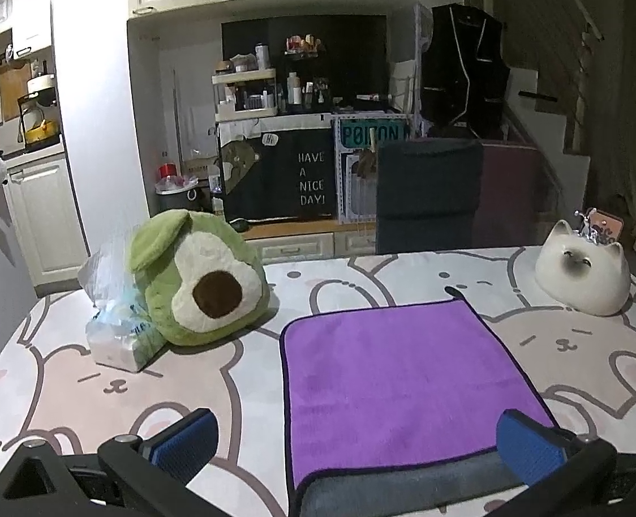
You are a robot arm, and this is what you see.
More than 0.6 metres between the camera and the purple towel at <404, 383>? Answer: No
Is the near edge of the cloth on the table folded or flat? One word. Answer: folded
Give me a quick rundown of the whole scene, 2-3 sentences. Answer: Two black gripper arms with blue pads reach over a table covered in a cartoon animal print. On it are a purple cloth with dark edging, a green plush beside a clear plastic-wrapped white pack, and a white cat-shaped container. Behind are a chair, shelves with bottles, a black cover with white lettering, white cabinets and a staircase.
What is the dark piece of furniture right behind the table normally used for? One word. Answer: sitting
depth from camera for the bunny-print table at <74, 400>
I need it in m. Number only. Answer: 0.464
